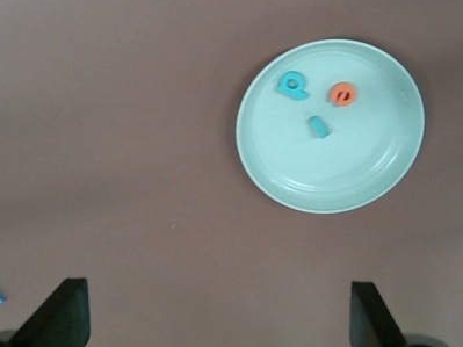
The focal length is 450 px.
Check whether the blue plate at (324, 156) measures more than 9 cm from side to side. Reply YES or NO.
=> YES.
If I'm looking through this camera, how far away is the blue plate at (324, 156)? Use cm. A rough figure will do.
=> 51 cm.
